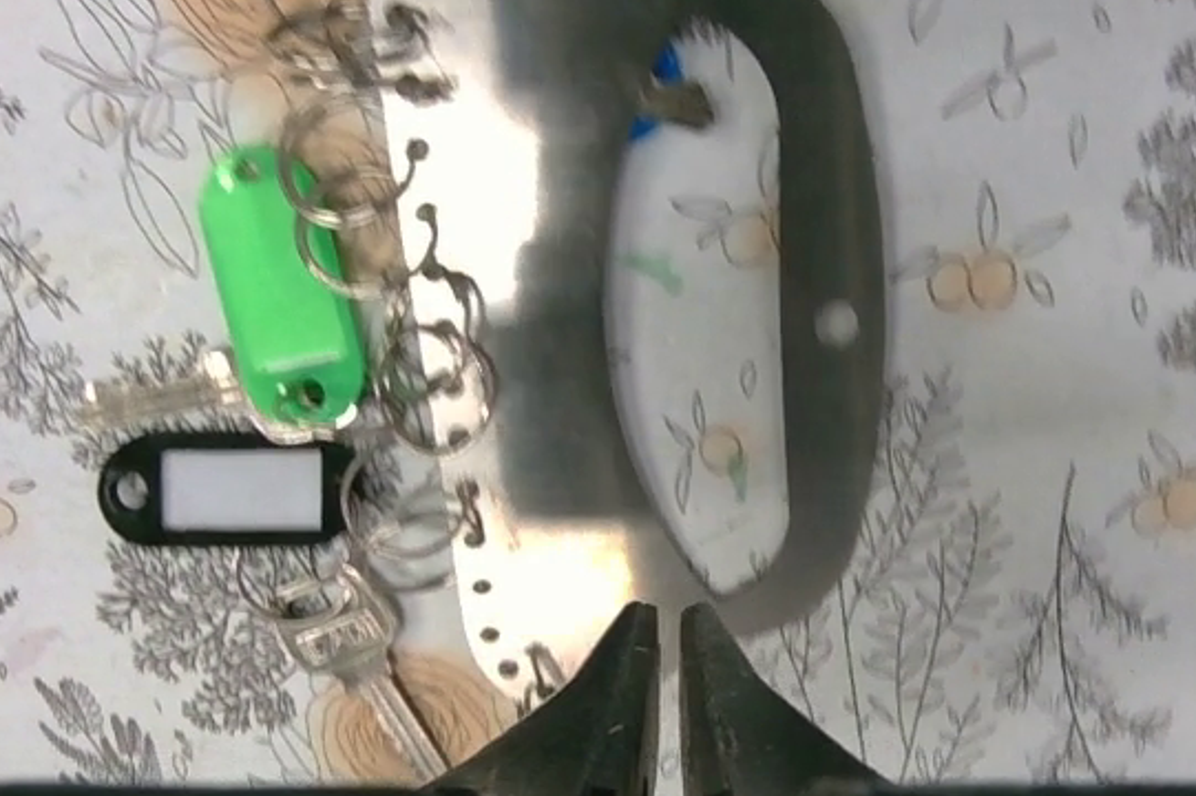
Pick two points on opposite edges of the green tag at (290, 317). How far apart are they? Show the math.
True size ≈ 4.8 cm
Endpoints: (247, 146), (317, 420)
Apparent size = √((317 - 247)² + (420 - 146)²) = 283 px
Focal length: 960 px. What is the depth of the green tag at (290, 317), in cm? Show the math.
Distance from the camera = focal length × true size / apparent size = 960 × 4.8 / 283 = 16.3 cm
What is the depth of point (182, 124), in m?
0.162
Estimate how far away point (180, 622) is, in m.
0.190
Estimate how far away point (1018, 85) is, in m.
0.165
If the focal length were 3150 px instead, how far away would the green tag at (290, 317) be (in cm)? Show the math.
Distance from the camera = focal length × true size / apparent size = 3150 × 4.8 / 283 = 53.4 cm
